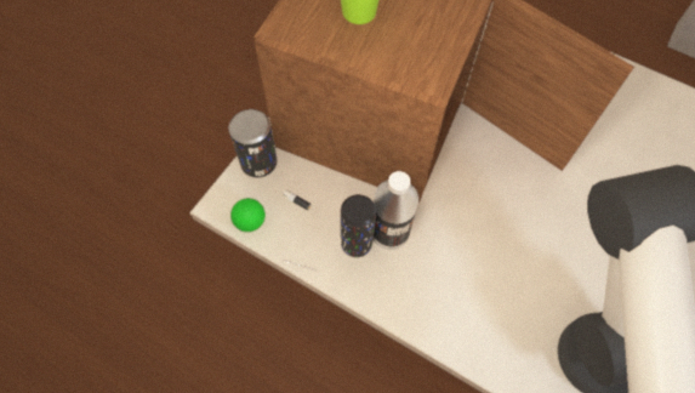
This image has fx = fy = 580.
closer one (the ball seen at 248,215, the spot at pixel 174,245) - The ball seen at 248,215
depth to the can seen at 357,225 - 83.3 cm
the spot at pixel 450,187/the spot at pixel 115,272 closer to camera - The spot at pixel 450,187
